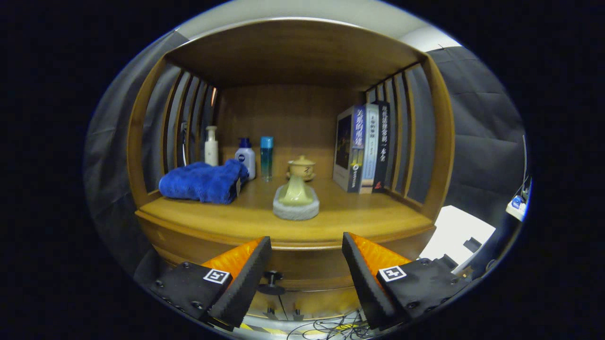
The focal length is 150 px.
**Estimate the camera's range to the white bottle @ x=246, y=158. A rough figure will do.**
43 cm

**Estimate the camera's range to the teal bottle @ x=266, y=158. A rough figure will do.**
44 cm

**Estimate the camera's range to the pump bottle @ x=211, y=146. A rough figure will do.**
41 cm

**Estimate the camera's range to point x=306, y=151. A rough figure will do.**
51 cm

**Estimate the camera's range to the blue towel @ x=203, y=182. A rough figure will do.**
24 cm

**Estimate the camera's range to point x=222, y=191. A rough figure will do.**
24 cm

